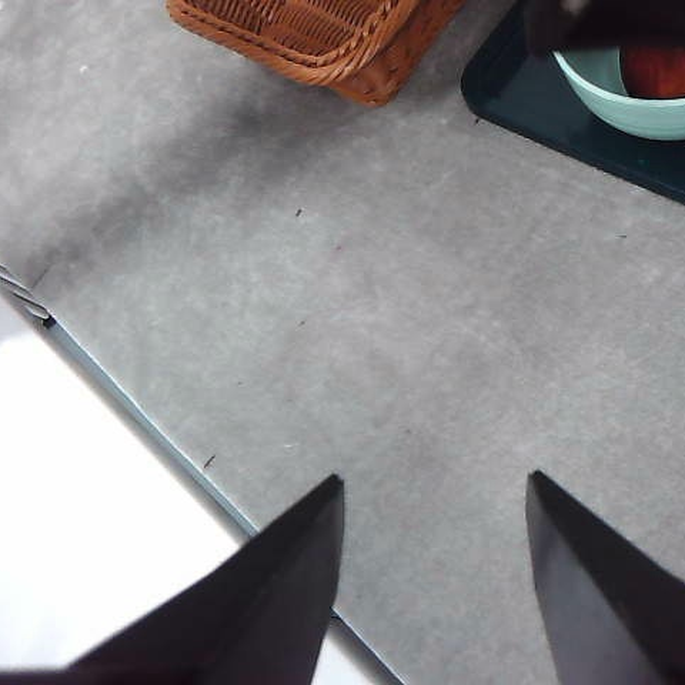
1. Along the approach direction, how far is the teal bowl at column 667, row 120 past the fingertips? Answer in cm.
Still 18.7cm.
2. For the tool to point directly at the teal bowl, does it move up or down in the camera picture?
Needs to go up.
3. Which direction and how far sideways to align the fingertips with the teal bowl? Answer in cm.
Approximately 10.0cm to the right.
